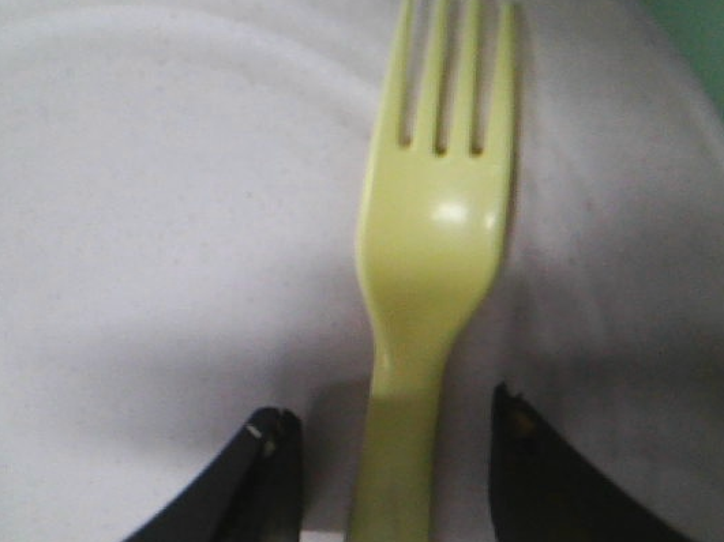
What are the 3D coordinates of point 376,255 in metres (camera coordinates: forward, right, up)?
(0.109, 0.002, 0.003)

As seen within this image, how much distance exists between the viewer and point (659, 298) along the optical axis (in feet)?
0.342

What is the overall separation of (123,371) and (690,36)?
0.114 m

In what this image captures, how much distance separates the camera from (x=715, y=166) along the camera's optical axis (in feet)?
0.317

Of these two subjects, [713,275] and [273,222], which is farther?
[273,222]

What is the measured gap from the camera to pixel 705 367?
0.336ft

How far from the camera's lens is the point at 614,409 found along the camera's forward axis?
0.113m

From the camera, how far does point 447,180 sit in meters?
0.106

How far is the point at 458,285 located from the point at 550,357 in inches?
0.92

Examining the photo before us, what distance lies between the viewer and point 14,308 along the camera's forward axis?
0.419ft

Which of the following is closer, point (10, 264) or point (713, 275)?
point (713, 275)

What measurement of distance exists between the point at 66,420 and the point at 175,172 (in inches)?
2.06

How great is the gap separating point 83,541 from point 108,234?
61 millimetres

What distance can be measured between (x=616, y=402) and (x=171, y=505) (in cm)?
7.2

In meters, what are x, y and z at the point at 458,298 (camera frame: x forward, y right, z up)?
(0.108, 0.016, -0.005)

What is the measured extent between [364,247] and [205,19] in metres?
0.047

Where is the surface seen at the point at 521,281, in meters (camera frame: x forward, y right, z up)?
(0.115, 0.028, -0.002)

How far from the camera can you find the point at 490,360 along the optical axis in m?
0.120

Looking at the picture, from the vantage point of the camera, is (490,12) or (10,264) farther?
(10,264)

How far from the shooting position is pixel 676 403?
106 mm

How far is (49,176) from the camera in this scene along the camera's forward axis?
0.123 metres
